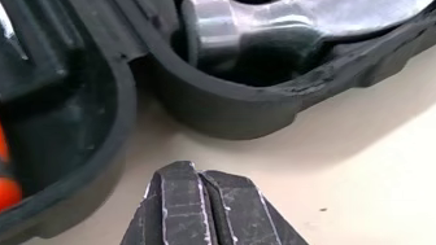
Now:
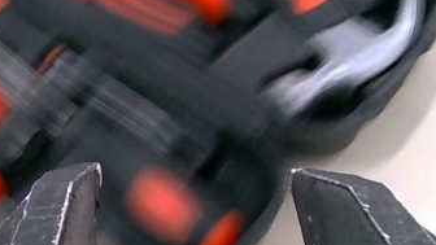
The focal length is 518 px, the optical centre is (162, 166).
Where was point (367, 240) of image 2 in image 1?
on the gripper
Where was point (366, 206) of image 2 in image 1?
on the gripper
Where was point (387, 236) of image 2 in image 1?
on the gripper
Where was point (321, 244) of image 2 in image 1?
on the gripper
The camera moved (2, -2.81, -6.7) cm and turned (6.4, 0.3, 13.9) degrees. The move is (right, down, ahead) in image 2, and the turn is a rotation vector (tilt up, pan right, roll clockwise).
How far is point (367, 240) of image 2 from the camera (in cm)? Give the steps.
In image 1: it moves with the camera, so can't triangulate
Depth ~ 7.4 cm
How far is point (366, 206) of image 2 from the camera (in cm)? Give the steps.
In image 1: it moves with the camera, so can't triangulate
Depth ~ 7.7 cm
